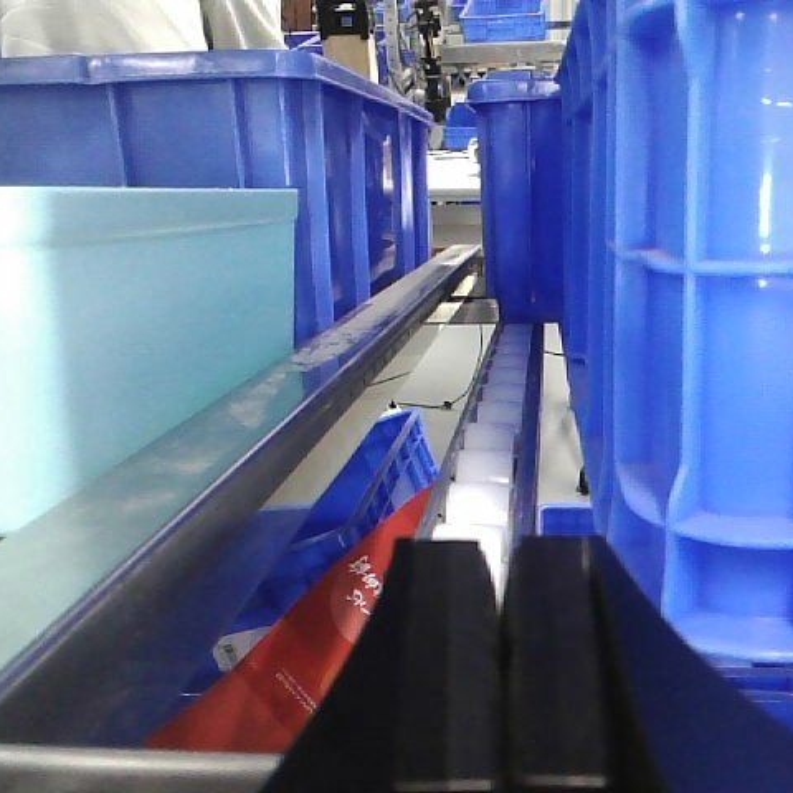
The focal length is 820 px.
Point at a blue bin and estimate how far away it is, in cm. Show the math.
Pixel: (519, 106)
Opposite edges: (512, 73), (523, 320)
Apparent span = √((523 − 512)² + (320 − 73)²) = 247 px
Actual span ≈ 17.6 cm
Distance from the camera = focal length × actual span ÷ apparent span = 820 × 17.6 ÷ 247 = 58.4 cm
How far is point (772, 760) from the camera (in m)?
0.07
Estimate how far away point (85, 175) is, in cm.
46.9
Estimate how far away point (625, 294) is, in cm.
21.4
